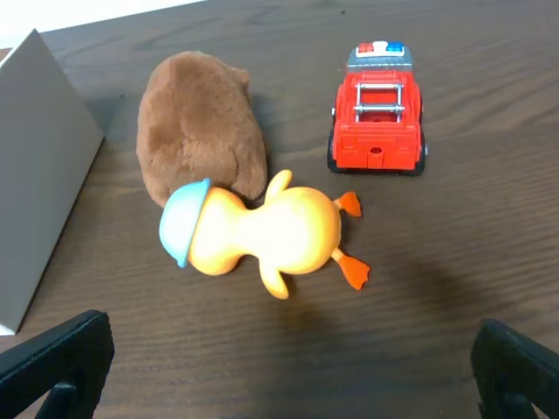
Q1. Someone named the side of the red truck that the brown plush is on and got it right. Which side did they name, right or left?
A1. left

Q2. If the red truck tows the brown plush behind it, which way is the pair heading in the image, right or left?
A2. right

